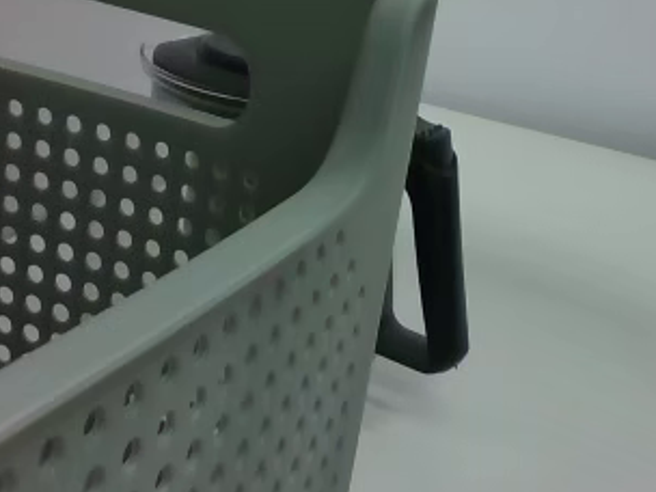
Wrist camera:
Could you estimate how much farther the spot at (598, 251) is from the camera than the spot at (39, 428) in metres?
0.495 m
Tell me how far into the scene the spot at (603, 201) sits, measured from the camera. Report lengths in metres.
0.750 m
How far is the spot at (499, 408) from where the picture was taken in metres?
0.510 m
Estimate depth: the spot at (404, 471). Report lengths in metres.
0.461 m
Which lies at a shorter distance from the camera: the spot at (22, 383) or the spot at (456, 249)?
The spot at (22, 383)
